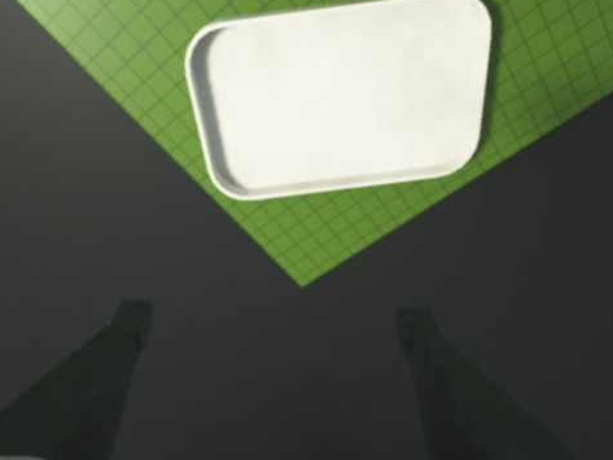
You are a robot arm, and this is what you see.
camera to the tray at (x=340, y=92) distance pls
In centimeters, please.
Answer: 35.8 centimetres
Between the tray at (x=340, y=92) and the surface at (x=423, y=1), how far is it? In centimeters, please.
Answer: 7.9 centimetres
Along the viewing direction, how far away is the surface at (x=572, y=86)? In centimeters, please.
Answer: 37.3 centimetres
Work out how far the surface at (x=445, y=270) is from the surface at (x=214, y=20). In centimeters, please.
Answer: 111.2 centimetres
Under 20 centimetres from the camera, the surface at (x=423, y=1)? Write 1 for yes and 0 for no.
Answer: 0
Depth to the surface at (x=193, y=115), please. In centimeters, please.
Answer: 36.2 centimetres
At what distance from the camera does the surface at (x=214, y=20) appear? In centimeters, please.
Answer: 32.9 centimetres
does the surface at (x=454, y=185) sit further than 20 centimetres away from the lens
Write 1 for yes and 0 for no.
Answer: 1
